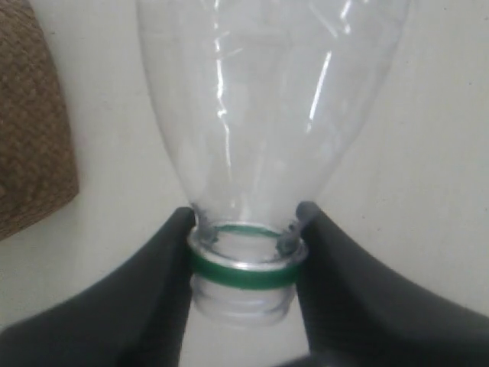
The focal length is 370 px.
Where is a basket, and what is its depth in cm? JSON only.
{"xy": [30, 130], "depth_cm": 24.1}
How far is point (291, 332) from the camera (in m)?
0.26
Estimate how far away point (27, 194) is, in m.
0.24
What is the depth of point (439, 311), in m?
0.07
